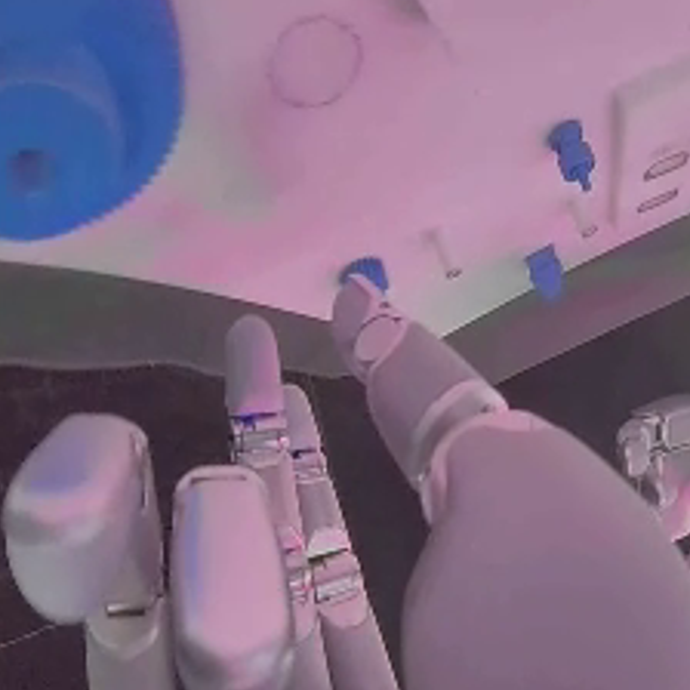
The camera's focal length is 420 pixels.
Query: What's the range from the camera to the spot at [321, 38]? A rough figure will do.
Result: That's 9 centimeters.
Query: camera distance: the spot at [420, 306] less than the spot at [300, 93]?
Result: no
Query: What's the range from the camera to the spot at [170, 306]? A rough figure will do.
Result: Somewhere near 17 centimeters.
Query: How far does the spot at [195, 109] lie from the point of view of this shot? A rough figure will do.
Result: Its depth is about 10 centimeters.
